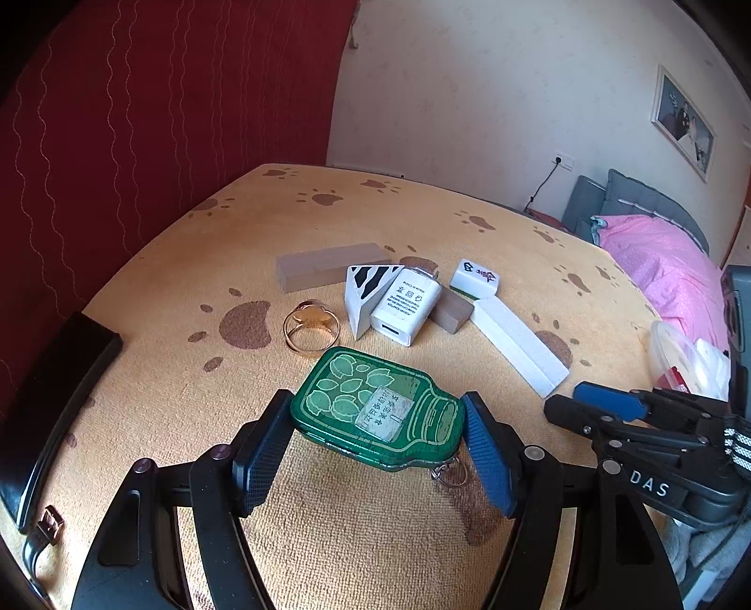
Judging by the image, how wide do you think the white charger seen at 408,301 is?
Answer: Probably around 3.0 cm.
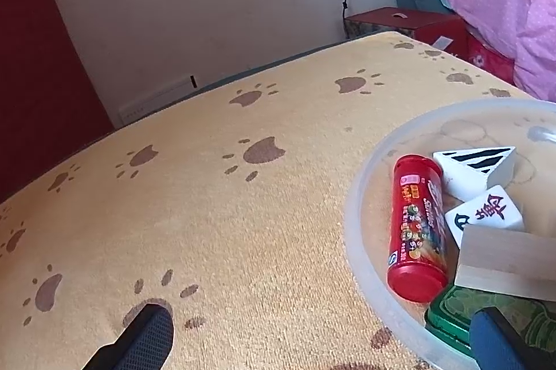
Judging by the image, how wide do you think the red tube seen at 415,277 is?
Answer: Probably around 2.9 cm.
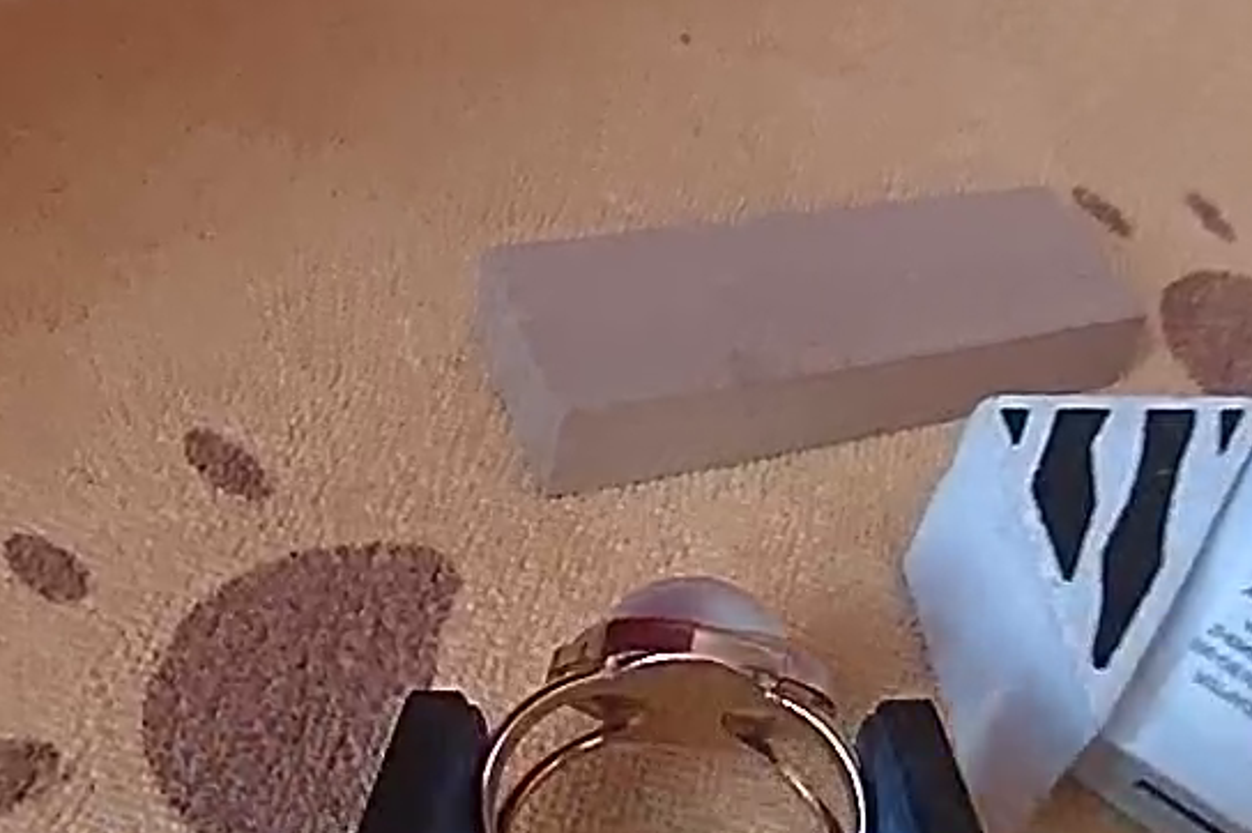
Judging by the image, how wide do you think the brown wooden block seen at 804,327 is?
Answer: Probably around 3.2 cm.
